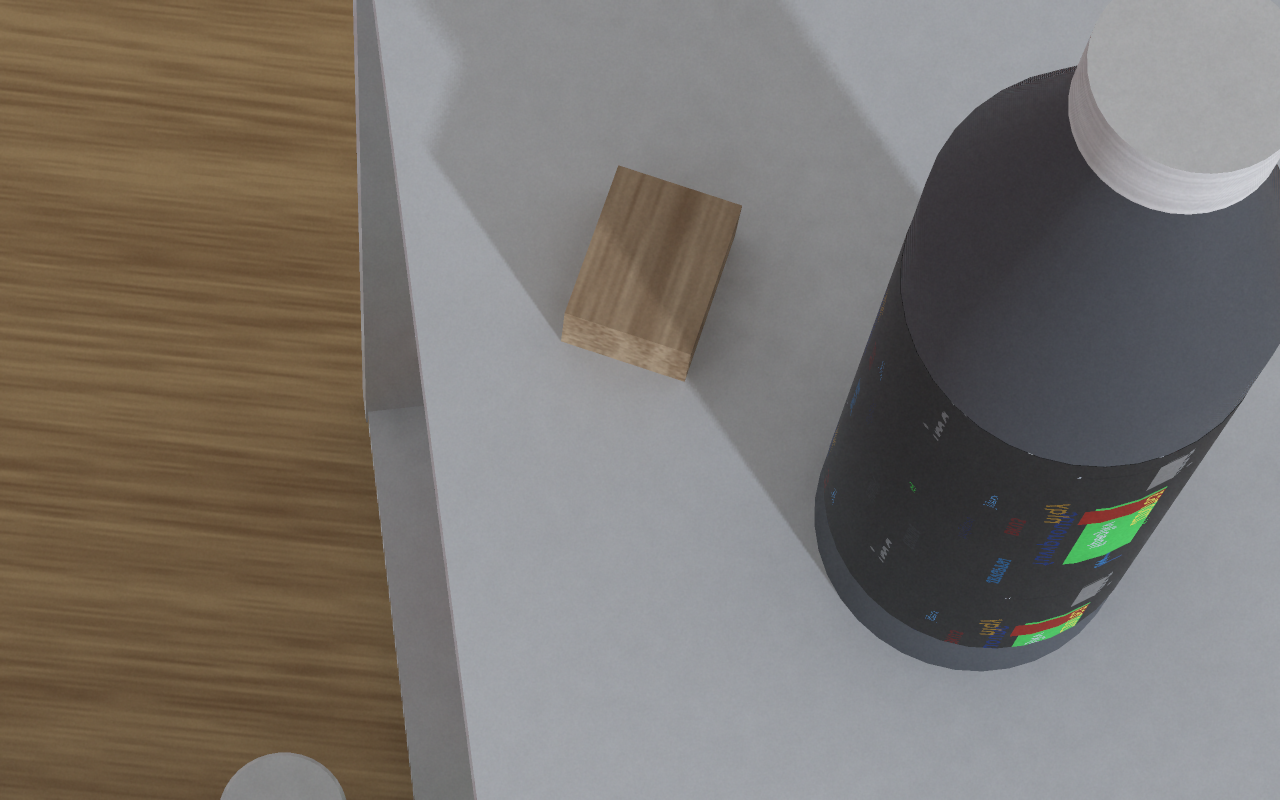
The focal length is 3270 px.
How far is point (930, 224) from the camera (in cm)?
48.0
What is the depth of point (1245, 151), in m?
0.43
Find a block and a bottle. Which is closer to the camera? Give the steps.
Block: at (650, 273), depth ≈ 60.3 cm
Bottle: at (1061, 336), depth ≈ 46.4 cm
Compare the depths: 46.4 < 60.3
Answer: bottle
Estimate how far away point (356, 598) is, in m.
0.93
